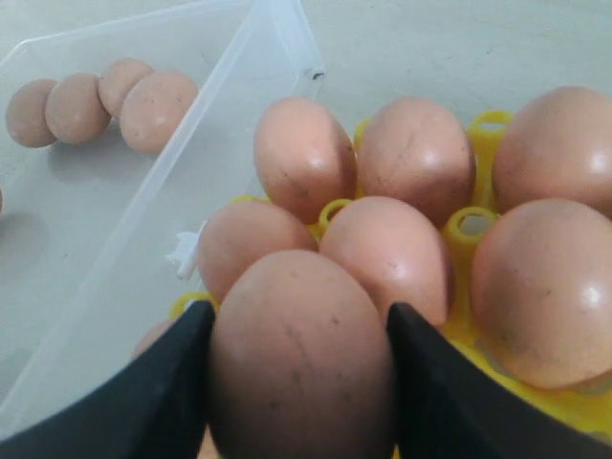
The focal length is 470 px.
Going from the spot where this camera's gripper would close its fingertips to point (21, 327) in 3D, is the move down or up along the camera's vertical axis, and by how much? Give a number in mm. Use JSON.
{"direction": "down", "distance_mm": 33}

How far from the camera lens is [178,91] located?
0.289m

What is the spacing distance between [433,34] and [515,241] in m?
0.227

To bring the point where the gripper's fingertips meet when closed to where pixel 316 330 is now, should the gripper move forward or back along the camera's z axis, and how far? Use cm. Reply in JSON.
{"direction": "back", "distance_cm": 3.3}

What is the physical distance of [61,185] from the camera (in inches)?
13.54

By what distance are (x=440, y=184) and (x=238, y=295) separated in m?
0.092

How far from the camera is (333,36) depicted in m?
0.349

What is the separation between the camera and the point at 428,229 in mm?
141

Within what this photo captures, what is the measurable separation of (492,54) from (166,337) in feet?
0.842

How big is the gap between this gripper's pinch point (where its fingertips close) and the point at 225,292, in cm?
4.8

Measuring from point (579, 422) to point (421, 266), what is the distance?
0.054 m

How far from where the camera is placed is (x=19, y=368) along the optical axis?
0.245 meters

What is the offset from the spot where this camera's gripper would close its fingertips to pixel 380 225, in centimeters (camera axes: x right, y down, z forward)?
(2.3, -2.7, 1.9)

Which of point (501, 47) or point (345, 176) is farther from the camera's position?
point (501, 47)

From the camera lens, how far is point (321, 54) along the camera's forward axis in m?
0.340

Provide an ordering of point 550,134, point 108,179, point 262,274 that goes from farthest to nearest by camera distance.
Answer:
point 108,179
point 550,134
point 262,274

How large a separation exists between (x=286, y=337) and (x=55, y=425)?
3.8 centimetres

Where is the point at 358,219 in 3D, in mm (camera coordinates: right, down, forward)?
(16, 3, 142)

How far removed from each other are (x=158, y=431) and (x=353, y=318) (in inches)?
1.54

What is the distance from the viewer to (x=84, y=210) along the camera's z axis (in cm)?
31.5

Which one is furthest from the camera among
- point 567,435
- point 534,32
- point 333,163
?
point 534,32

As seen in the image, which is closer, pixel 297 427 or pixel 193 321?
pixel 297 427

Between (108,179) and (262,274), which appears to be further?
(108,179)

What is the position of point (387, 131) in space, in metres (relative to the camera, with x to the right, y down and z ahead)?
(0.029, -0.027, 0.164)

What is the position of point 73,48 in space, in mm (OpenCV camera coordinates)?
(-173, -122, 357)

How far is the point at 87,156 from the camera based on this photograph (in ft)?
1.174

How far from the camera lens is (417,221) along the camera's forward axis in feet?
0.461
